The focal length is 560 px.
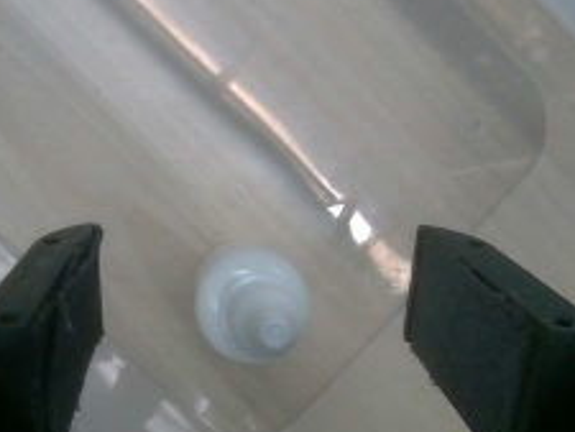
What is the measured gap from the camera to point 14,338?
0.066m

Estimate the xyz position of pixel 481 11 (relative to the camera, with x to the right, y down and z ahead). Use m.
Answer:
(0.070, -0.075, 0.216)

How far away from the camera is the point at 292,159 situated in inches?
7.99

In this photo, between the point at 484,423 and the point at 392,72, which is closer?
the point at 484,423

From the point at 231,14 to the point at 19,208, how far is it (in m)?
0.102

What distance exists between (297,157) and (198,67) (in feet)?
0.157

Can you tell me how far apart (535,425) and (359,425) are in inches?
5.49

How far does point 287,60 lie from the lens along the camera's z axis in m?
0.202

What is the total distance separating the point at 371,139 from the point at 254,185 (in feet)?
0.151

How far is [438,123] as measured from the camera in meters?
0.214

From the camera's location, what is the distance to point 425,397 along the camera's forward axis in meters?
0.214

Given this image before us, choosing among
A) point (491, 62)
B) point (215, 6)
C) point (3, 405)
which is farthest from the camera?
point (491, 62)

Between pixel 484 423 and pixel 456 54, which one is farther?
pixel 456 54

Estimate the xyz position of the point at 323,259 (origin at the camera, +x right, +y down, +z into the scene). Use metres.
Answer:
(0.012, 0.016, 0.206)

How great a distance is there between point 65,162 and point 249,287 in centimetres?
7.8

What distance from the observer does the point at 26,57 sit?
18.4 centimetres

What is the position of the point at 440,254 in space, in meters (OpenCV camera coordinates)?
(0.026, 0.007, 0.102)

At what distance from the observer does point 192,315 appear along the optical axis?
0.196 metres

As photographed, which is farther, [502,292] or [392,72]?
[392,72]

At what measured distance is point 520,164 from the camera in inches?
8.67

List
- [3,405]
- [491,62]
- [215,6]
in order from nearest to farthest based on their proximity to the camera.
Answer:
[3,405] < [215,6] < [491,62]

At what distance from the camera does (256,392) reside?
0.661 feet

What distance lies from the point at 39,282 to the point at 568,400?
75 millimetres
